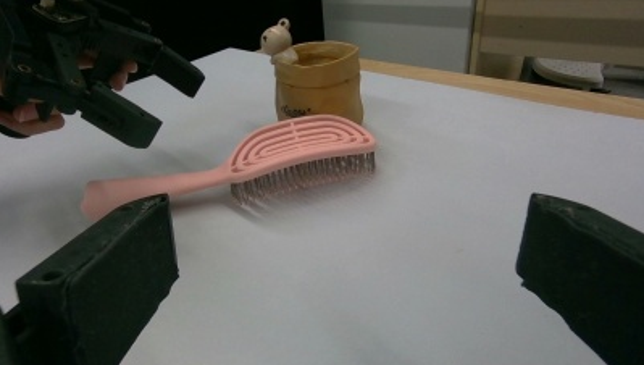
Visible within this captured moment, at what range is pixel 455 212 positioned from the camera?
0.23m

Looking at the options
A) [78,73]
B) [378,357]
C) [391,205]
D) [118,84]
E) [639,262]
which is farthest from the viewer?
[118,84]

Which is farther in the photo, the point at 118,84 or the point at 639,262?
the point at 118,84

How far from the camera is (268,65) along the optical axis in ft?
1.85

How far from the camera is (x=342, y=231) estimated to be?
0.23 meters

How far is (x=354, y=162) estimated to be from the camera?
0.902 ft

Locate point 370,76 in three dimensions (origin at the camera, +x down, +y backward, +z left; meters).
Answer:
(-0.139, -0.461, -0.063)

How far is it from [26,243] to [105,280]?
27.1 cm

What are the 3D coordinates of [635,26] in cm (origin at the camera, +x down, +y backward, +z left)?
(-47.0, -107.5, -94.4)

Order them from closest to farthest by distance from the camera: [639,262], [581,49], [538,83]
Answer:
[639,262] → [581,49] → [538,83]

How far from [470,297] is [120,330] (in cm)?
16.3

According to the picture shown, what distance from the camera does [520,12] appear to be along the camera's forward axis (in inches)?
48.55

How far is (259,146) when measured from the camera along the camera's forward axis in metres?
0.28

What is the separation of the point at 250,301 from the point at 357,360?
67 mm

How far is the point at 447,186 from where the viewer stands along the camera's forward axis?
0.26 meters

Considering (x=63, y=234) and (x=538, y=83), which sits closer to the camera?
(x=63, y=234)

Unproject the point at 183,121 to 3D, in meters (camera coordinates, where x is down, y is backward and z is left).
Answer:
(-0.073, -0.417, 0.167)

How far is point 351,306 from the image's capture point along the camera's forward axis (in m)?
0.18

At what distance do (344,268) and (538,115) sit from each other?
0.25m

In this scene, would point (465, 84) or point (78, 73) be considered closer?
point (78, 73)

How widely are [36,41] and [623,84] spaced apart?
2.07 meters

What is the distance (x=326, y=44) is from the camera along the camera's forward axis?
0.34 metres

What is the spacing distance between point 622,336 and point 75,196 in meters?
0.37
